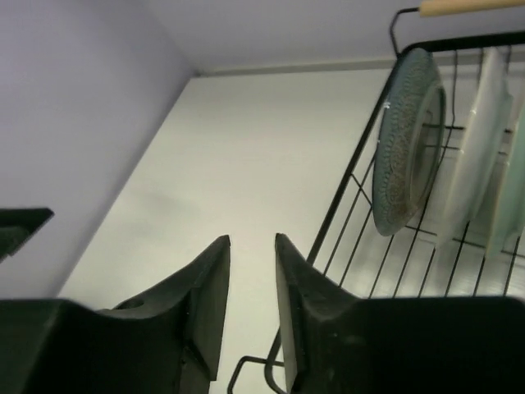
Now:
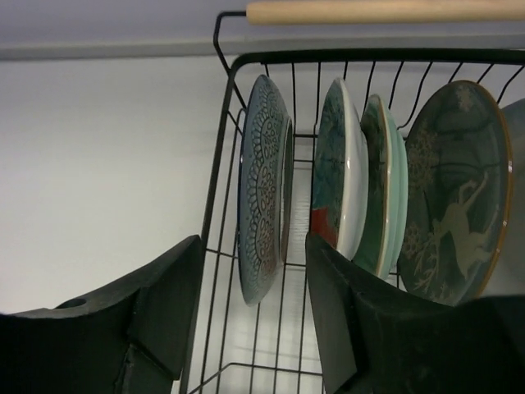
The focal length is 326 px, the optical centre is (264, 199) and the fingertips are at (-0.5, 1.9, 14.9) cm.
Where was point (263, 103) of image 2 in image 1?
[417, 59]
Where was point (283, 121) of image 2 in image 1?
[433, 82]
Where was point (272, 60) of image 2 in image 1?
[438, 47]
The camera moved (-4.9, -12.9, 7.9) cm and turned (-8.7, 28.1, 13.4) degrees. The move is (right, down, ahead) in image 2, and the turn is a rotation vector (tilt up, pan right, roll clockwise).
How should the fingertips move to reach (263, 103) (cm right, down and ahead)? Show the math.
Same point in image 1: (417, 59)
Lens distortion: small
With the camera's turn undone = (417, 59) rotated by (8.7, -28.1, -13.4) degrees = (212, -5)
Disparity in y = -5 − 103 = -108 px
Pixels from centre = -5 − 199 = -204 px
Depth = (focal length × move down − pixels from centre × move ahead) / disparity = (326 × (-12.9) − (-204) × 7.9) / (-108) = (-4205.4 − (-1611.6)) / (-108) = -2593.8 / (-108) = 24.0 cm
Right of the camera = (x − centre x) × depth / focal length = (263 − 264) × 24.0 / 326 = -0.1 cm
Down from the camera = (y − centre y) × depth / focal length = (103 − 199) × 24.0 / 326 = -7.1 cm
Offset = (right, down, depth) − fingertips = (-0.1, -7.1, 24.0) − (-0.5, 1.9, 14.9) = (0.4, -9.0, 9.1) cm
Would the fingertips close on that exact spot? no
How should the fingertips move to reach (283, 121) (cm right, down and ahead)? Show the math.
Same point in image 1: (433, 82)
Lens distortion: small
With the camera's turn undone = (433, 82) rotated by (8.7, -28.1, -13.4) degrees = (231, 20)
Disparity in y = 20 − 121 = -101 px
Pixels from centre = 20 − 199 = -179 px
Depth = (focal length × move down − pixels from centre × move ahead) / disparity = (326 × (-12.9) − (-179) × 7.9) / (-101) = (-4205.4 − (-1414.1)) / (-101) = -2791.3 / (-101) = 27.6 cm
Right of the camera = (x − centre x) × depth / focal length = (283 − 264) × 27.6 / 326 = 1.6 cm
Down from the camera = (y − centre y) × depth / focal length = (121 − 199) × 27.6 / 326 = -6.6 cm
Offset = (right, down, depth) − fingertips = (1.6, -6.6, 27.6) − (-0.5, 1.9, 14.9) = (2.1, -8.5, 12.7) cm
Would the fingertips close on that exact spot? no
